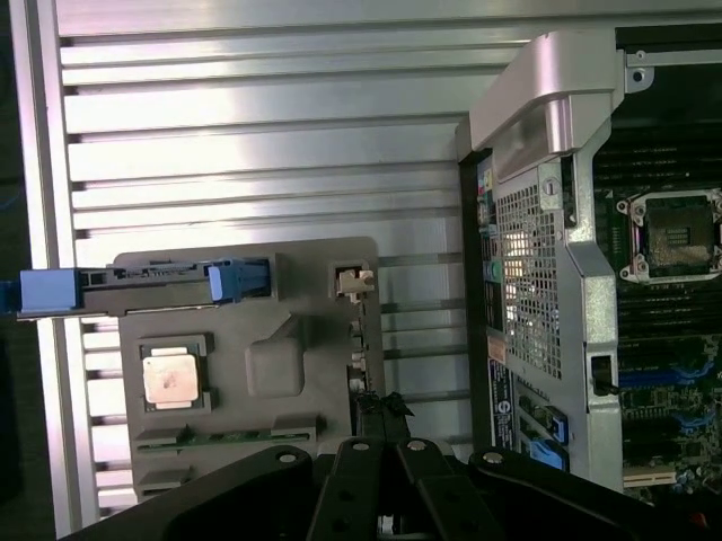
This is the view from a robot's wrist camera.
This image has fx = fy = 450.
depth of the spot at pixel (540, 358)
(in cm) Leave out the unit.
26.5
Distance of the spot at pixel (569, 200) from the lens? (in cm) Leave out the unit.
22.7
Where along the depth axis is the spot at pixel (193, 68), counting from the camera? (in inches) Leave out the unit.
14.5
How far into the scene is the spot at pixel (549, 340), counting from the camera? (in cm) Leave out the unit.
25.1
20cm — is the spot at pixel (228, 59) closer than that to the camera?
No
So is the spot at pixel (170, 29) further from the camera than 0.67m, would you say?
No
